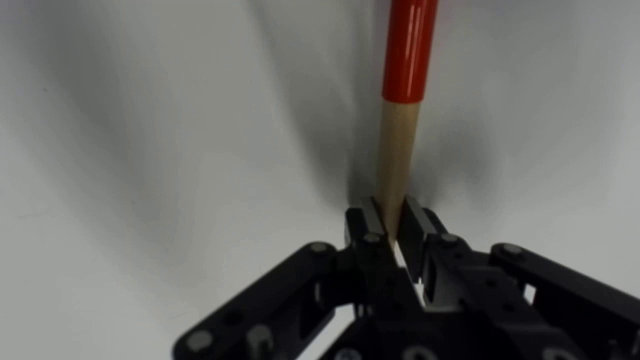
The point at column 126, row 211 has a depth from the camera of 206mm.
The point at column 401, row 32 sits 118mm from the camera.
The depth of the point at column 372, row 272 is 102mm.
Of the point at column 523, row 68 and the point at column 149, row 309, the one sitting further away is the point at column 149, row 309.
